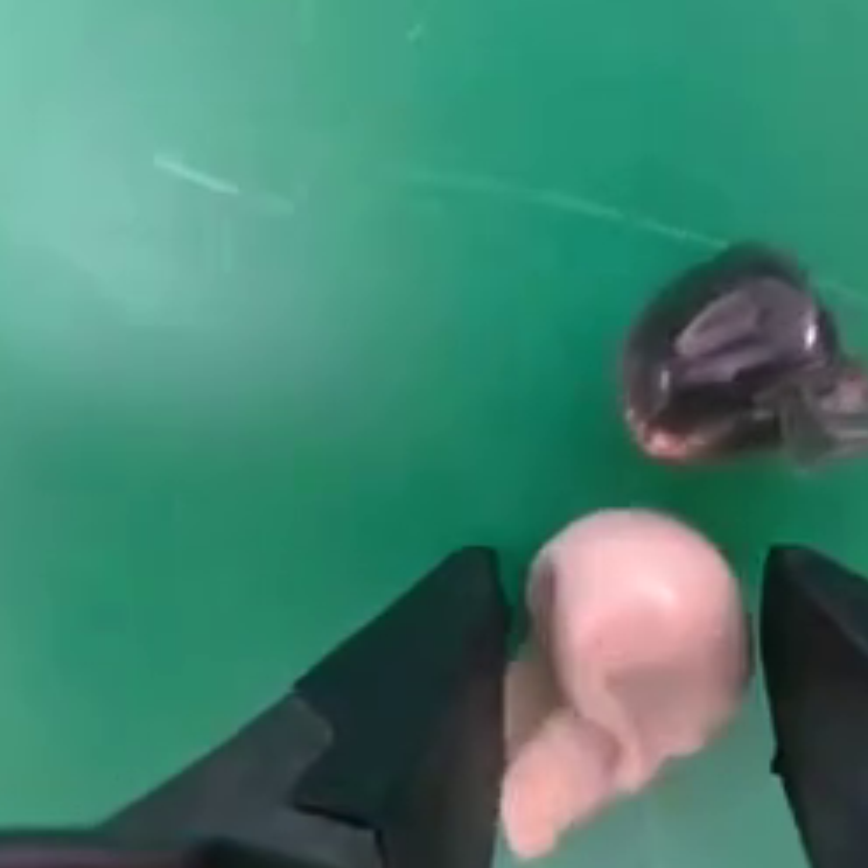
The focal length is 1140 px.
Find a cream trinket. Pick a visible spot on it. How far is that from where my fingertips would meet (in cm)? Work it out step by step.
Where the fingertips would meet: at (634, 604), depth ≈ 11.0 cm
Cream trinket: at (631, 656), depth ≈ 10.0 cm
Forward = object depth - fingertip depth = 10.0 - 11.0 = -1.0 cm
Right of the fingertips ≈ -0.1 cm
Down from the fingertips ≈ 0.3 cm
Total distance = sqrt(forward^2 + right^2 + down^2) = sqrt((-1.0)^2 + (-0.1)^2 + 0.3^2) = 1.0 cm
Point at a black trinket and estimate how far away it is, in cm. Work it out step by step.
Pixel: (747, 365)
Edge pixels: (621, 355), (852, 355)
Apparent size = 852 - 621 = 231 px
True size ≈ 2.1 cm
Depth = focal length * true size / apparent size = 1140 * 2.1 / 231 = 10.4 cm
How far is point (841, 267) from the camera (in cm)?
11.3
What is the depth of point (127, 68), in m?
0.11
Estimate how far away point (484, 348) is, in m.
0.11
